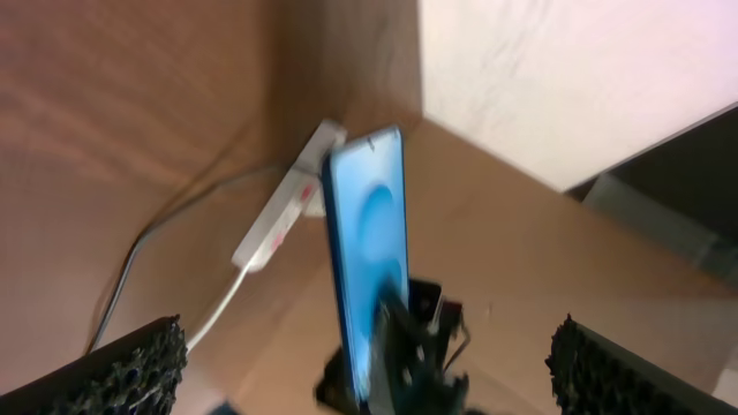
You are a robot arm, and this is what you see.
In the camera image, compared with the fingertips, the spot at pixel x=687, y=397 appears lower.
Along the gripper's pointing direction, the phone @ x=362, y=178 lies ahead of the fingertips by 4.1in.
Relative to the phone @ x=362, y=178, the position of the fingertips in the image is lower.
